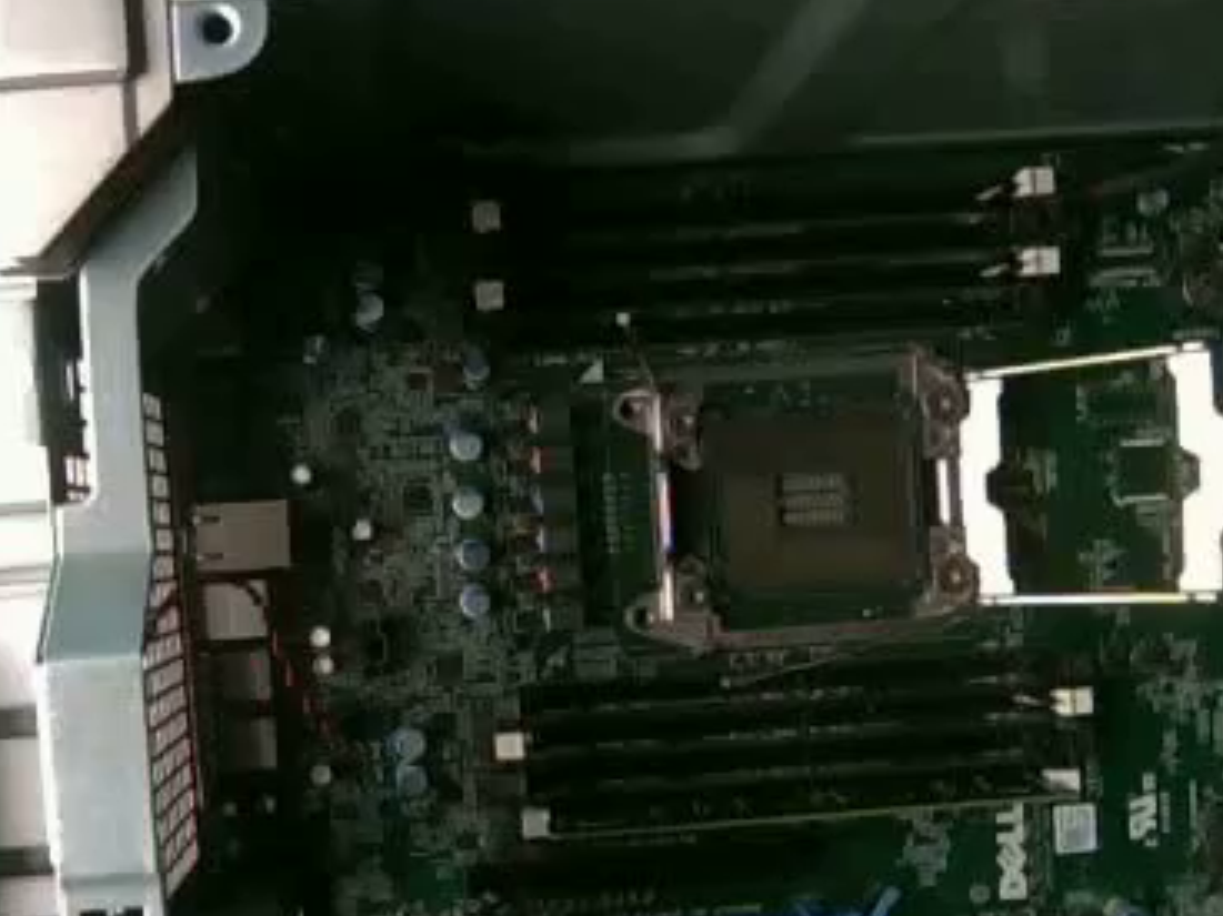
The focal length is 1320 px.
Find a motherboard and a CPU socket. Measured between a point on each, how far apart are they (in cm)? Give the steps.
Motherboard: pixel (791, 617), depth ≈ 35.3 cm
CPU socket: pixel (801, 484), depth ≈ 35.2 cm
Gap in the image plane ≈ 3.6 cm
Depth gap = 35.3 − 35.2 = 0.1 cm
Straight-line distance = √(gap in the image plane² + depth gap²) = √(3.6² + 0.1²) = 3.6 cm
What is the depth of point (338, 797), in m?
0.354
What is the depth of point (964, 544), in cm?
34.8
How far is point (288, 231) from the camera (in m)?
0.350
